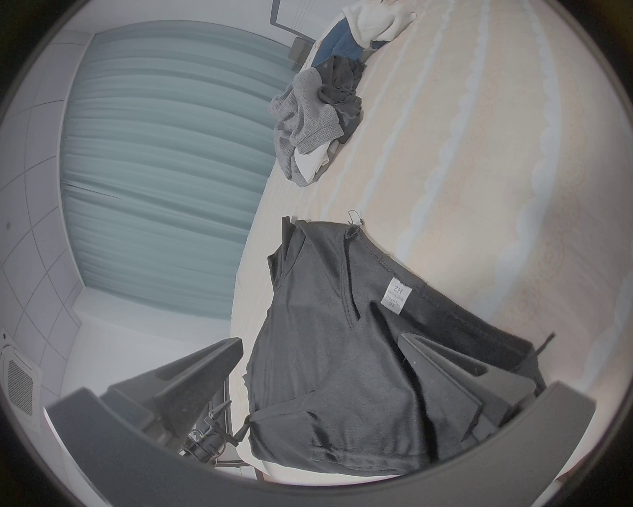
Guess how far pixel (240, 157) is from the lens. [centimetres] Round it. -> About 126cm.
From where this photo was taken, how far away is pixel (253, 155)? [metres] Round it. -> 1.28m from the camera.
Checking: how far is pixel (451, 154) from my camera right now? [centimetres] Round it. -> About 10cm from the camera.
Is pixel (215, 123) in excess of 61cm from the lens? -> Yes
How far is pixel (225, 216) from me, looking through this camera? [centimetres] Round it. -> The depth is 151cm.
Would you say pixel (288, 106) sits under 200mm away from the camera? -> No
